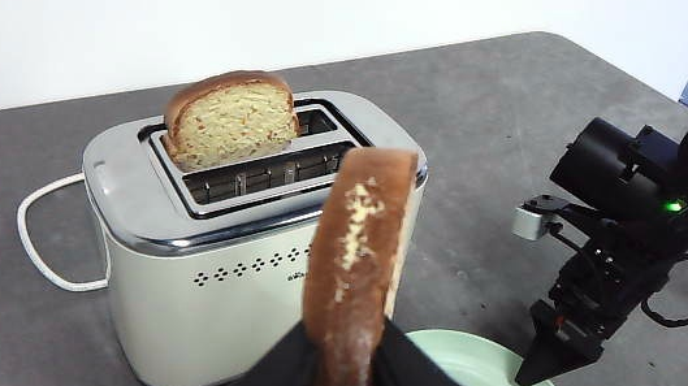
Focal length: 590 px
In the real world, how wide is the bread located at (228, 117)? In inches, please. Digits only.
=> 2.5
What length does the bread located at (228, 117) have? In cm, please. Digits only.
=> 9.7
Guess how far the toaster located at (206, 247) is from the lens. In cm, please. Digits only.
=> 37.8
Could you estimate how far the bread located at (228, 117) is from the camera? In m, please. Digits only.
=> 0.450
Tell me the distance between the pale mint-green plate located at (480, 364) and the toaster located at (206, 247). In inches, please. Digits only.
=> 11.1
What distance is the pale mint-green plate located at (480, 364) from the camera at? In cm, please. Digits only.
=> 52.8
